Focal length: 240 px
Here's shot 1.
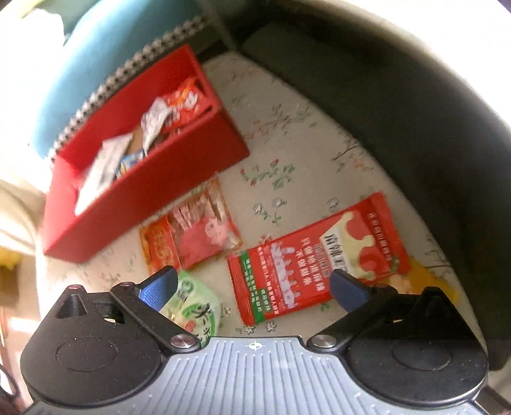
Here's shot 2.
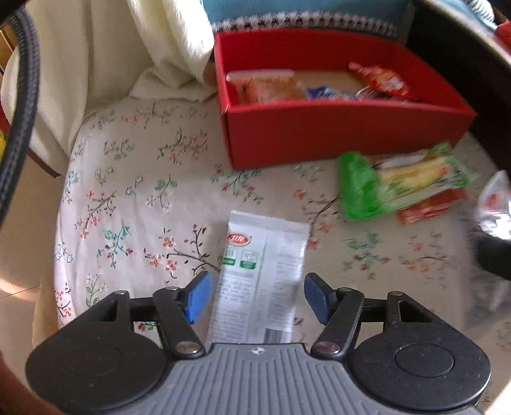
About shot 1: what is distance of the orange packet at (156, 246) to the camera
Roughly 226 millimetres
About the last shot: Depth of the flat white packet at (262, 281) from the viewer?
Roughly 164 millimetres
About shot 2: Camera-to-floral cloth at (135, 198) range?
Roughly 203 millimetres
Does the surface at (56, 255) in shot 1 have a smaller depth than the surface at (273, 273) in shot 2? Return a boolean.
False
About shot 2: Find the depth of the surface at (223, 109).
Roughly 147 millimetres
